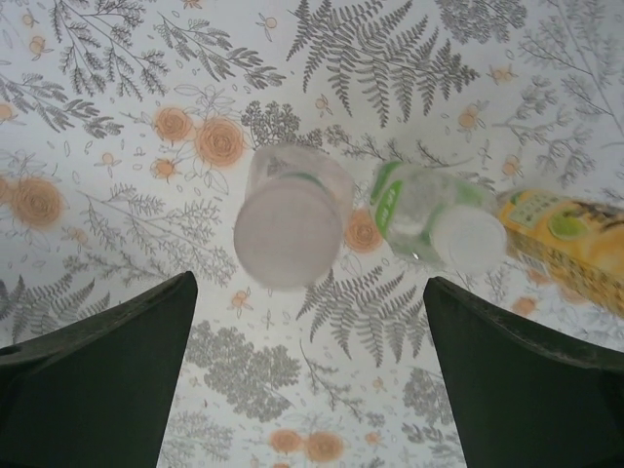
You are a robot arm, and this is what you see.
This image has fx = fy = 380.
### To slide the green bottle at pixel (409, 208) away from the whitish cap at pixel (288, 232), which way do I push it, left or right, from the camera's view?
Right.

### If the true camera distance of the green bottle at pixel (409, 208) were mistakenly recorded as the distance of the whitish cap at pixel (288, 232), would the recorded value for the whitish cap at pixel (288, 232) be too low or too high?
Too high.

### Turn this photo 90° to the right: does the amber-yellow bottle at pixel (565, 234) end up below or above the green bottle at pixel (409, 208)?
Below.

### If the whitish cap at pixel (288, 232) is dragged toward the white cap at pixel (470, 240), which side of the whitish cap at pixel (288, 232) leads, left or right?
Right.

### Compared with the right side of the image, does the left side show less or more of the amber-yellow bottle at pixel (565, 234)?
Less.

